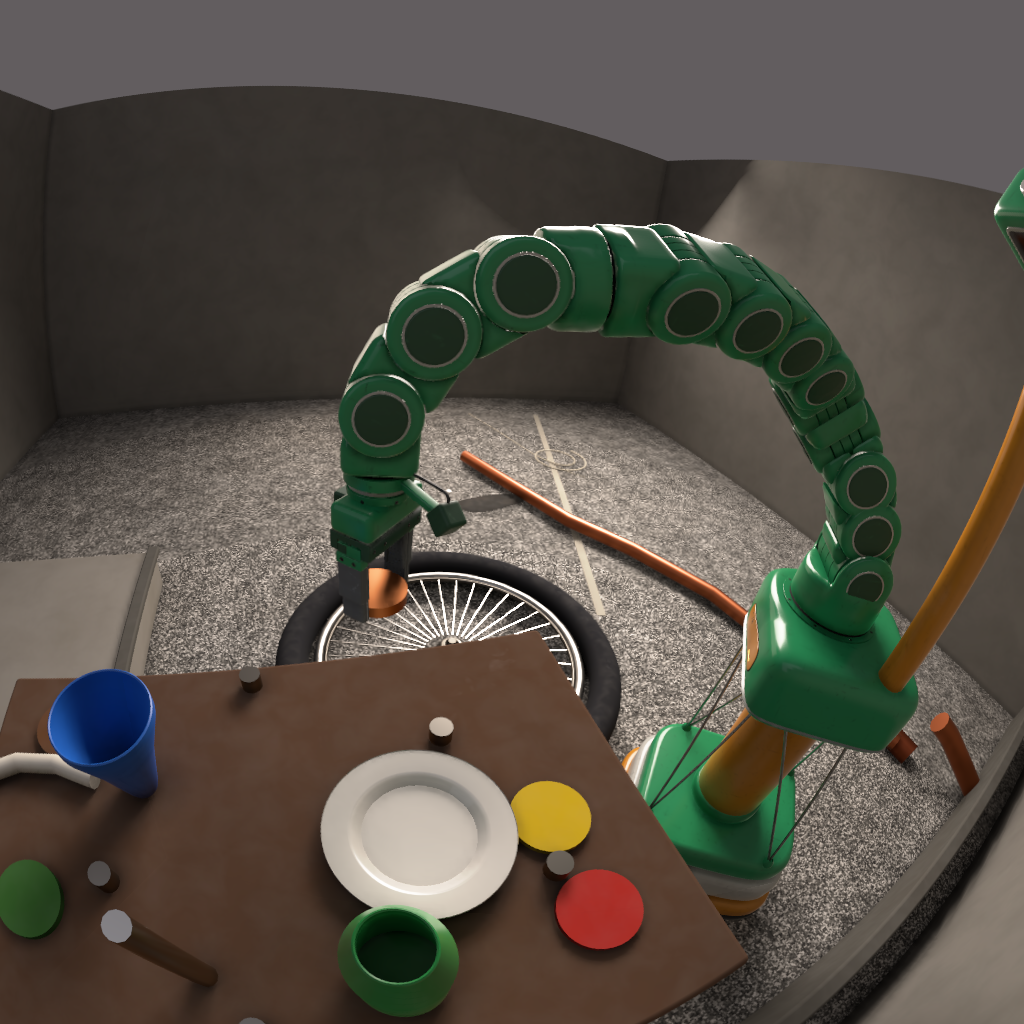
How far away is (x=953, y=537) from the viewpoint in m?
2.00

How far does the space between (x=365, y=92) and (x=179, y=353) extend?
2.32 meters

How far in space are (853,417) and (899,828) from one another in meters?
1.60

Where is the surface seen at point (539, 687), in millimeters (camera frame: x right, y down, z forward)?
(37, 235, 658)

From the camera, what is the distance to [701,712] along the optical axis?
162.1cm

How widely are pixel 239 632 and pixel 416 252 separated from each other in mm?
2997

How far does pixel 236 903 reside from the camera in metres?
0.33

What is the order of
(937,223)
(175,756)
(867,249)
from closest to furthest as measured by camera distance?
(175,756) → (937,223) → (867,249)

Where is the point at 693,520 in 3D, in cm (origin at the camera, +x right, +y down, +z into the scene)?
(107.3, 5.0, 289.6)

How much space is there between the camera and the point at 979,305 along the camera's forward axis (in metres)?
1.68

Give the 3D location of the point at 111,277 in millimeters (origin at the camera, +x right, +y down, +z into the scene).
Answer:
(-2848, -1668, 2581)

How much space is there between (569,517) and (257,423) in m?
2.23

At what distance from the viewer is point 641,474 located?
11.048 ft

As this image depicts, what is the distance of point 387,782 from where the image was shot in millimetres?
485

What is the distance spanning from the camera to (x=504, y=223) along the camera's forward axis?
3547 mm

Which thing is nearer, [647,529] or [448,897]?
[448,897]

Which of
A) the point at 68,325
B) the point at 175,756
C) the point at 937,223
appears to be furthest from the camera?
the point at 68,325

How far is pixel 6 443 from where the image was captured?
6.844ft

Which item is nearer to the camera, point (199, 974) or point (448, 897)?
point (199, 974)

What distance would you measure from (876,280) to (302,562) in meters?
3.40

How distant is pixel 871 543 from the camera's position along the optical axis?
628mm

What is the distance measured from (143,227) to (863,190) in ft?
15.43

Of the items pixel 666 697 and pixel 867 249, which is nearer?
pixel 666 697
